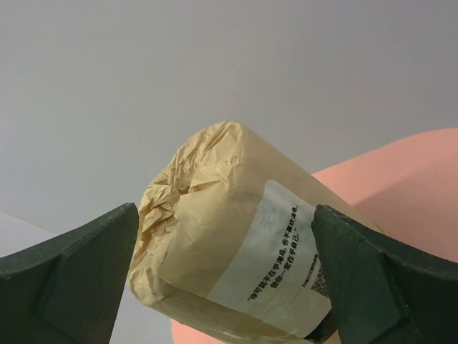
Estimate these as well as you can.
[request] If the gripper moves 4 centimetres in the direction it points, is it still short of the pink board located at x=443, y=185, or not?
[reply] No
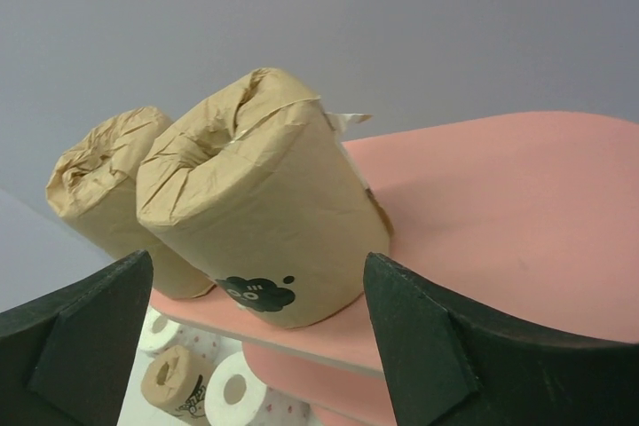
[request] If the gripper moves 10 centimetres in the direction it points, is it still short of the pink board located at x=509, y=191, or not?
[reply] No
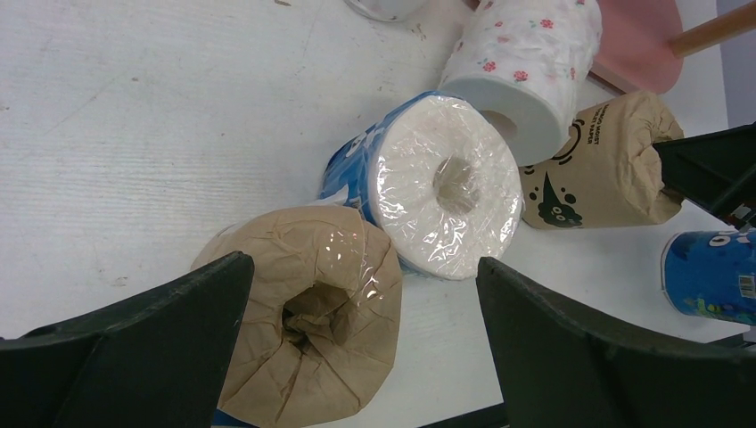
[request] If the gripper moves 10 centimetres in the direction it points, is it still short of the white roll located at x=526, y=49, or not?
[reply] Yes
